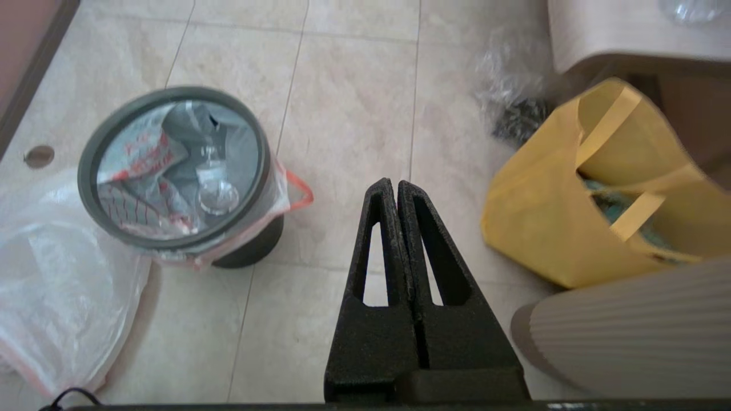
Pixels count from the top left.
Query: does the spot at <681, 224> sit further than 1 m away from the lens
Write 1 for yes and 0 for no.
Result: 0
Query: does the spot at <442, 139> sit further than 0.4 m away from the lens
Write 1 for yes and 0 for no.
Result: 1
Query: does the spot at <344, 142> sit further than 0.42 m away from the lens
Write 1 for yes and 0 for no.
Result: 1
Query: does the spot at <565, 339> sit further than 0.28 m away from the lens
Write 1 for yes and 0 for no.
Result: 1
